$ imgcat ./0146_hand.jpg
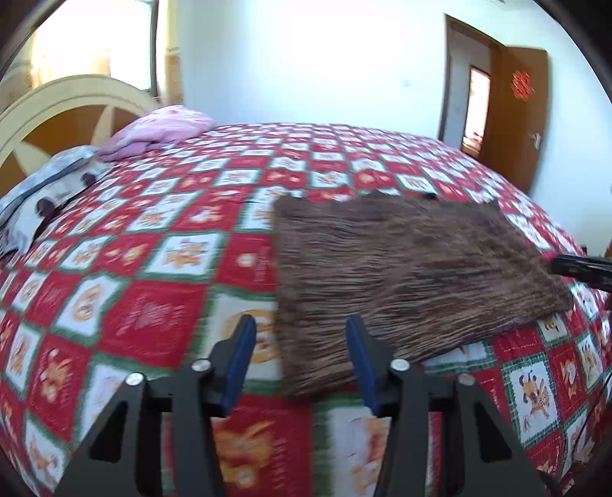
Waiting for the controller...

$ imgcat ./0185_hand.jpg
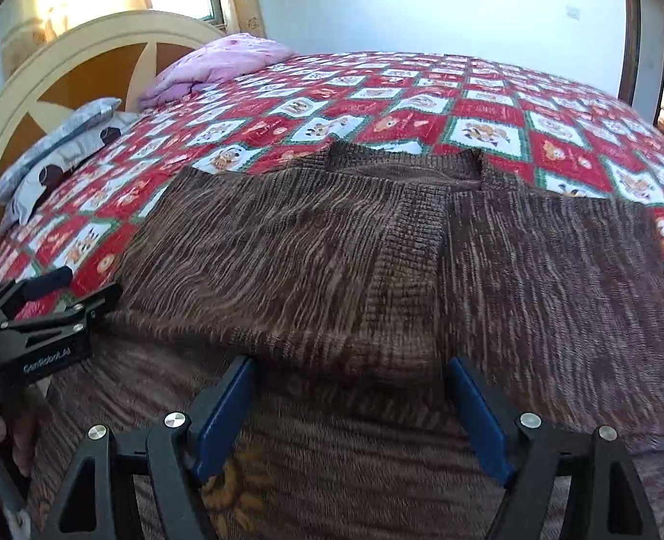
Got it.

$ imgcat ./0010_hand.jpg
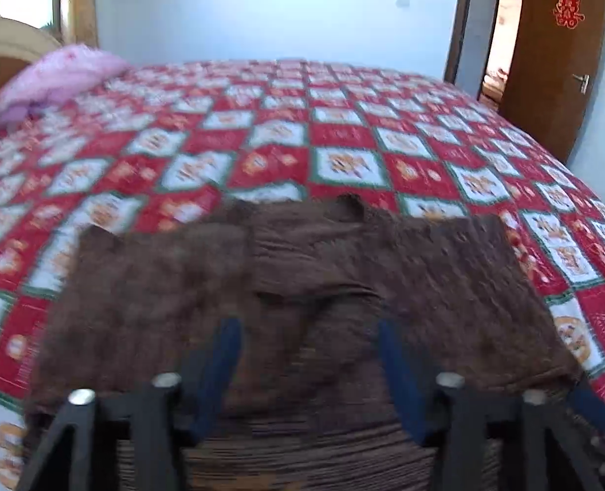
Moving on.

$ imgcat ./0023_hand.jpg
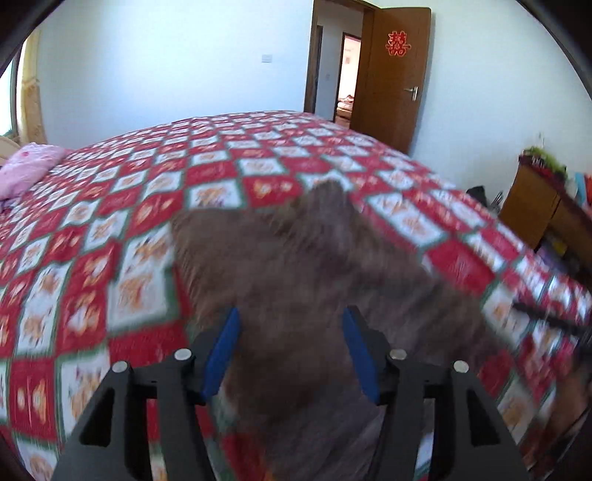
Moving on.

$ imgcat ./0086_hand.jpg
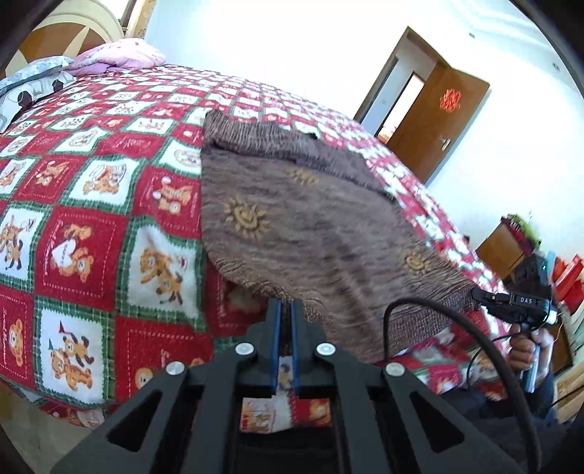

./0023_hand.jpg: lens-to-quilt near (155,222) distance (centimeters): 28
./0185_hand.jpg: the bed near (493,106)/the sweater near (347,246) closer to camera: sweater
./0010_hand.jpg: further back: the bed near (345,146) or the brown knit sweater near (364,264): bed
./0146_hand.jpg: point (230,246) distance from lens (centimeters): 26
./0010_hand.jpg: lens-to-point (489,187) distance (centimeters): 37
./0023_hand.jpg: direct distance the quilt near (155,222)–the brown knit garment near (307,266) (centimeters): 23
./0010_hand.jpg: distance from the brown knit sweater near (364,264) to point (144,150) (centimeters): 37
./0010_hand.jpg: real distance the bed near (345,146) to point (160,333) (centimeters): 34
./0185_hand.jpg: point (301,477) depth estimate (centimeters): 8
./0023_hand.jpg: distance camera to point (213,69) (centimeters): 140
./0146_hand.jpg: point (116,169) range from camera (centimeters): 62
